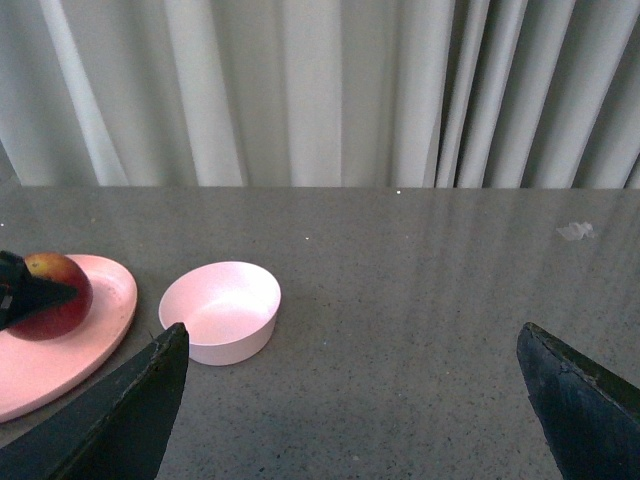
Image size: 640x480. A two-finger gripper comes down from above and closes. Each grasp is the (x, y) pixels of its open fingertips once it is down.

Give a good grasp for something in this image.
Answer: [[252, 314], [298, 312]]

